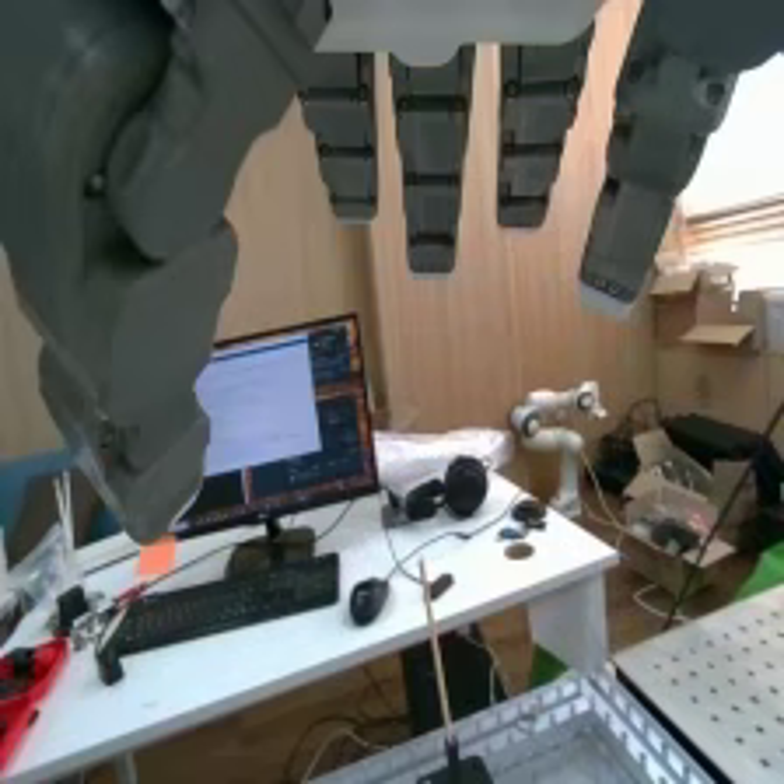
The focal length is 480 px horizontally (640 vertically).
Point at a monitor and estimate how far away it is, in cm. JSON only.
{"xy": [288, 411], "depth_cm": 109.5}
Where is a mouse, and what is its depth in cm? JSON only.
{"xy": [369, 596], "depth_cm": 83.4}
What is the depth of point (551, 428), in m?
2.77
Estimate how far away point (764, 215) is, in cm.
267.0
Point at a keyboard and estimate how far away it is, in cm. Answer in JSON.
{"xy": [288, 589], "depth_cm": 94.3}
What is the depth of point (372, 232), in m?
2.57
